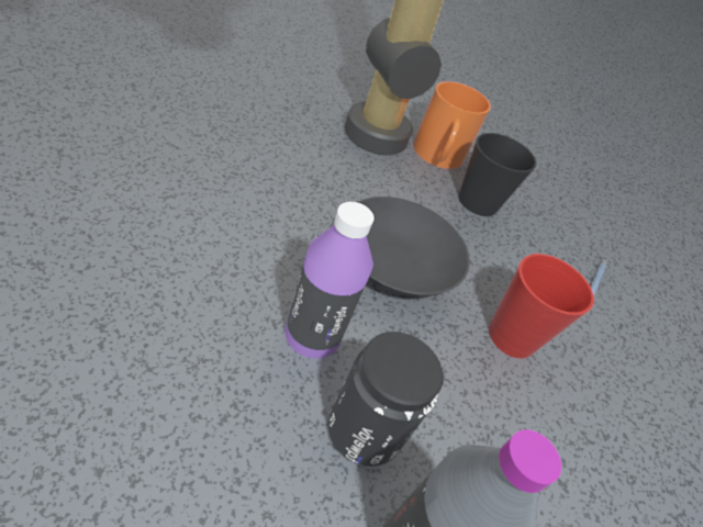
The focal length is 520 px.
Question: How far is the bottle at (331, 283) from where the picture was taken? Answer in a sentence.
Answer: The bottle at (331, 283) sits about 0.447m away.

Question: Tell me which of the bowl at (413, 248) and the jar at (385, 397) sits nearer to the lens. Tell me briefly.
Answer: Looks like the jar.

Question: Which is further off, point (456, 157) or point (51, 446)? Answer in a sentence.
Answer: The farther one is point (456, 157).

